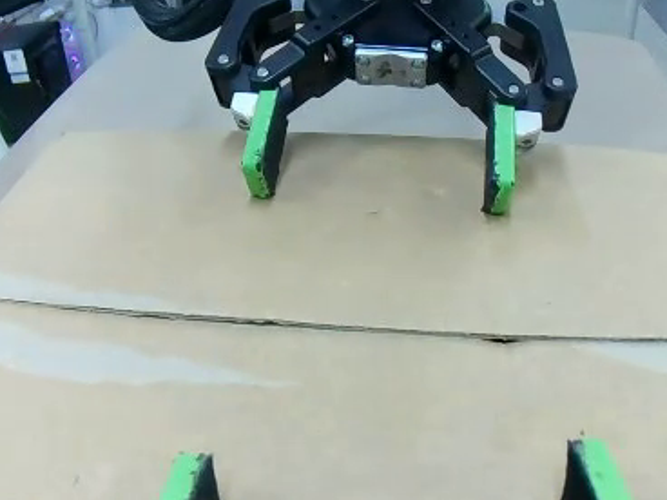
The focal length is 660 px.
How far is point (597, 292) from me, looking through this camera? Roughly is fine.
0.21 m
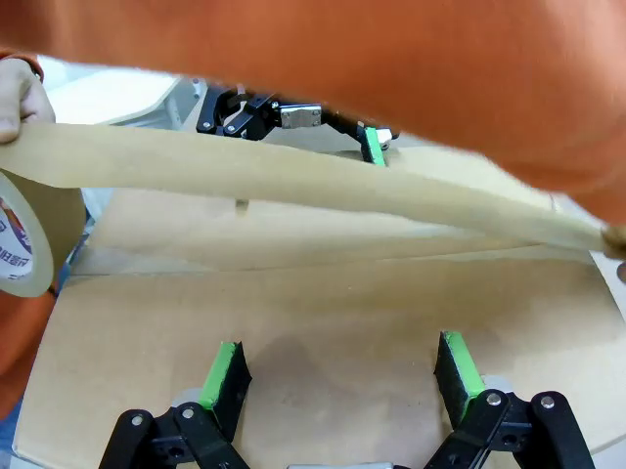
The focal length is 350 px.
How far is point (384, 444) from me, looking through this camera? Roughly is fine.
0.13 m
